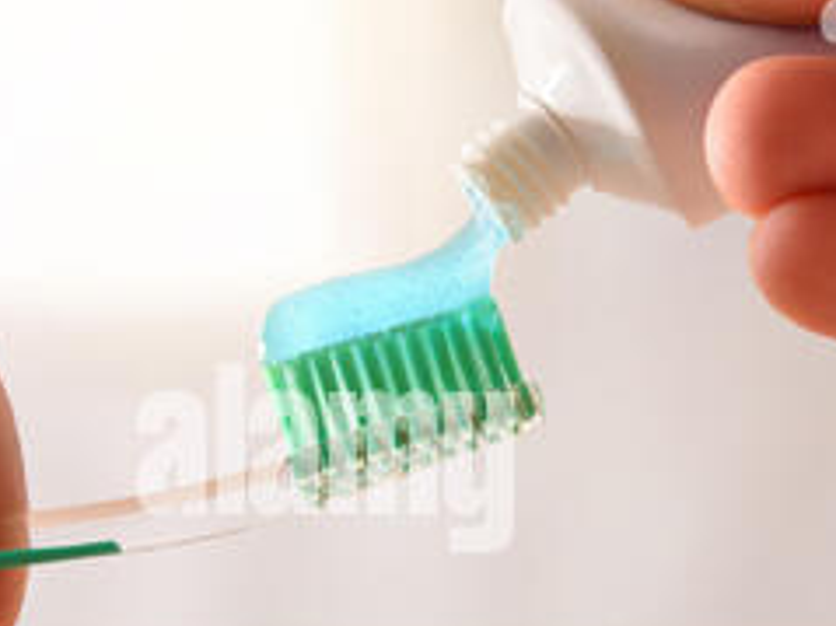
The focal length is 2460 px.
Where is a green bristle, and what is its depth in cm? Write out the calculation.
Location: (400, 400)
Edges: (288, 435), (515, 361)
Span in the image = sqrt((515 - 288)^2 + (435 - 361)^2) = 239 px
Actual span: about 2.5 cm
Distance = focal length * actual span / span in the image = 2460 * 2.5 / 239 = 25.7 cm
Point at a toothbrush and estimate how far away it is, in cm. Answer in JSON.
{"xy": [348, 396], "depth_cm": 25.2}
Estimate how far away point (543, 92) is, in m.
0.247
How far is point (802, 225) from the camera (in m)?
0.262
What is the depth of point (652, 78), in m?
0.242
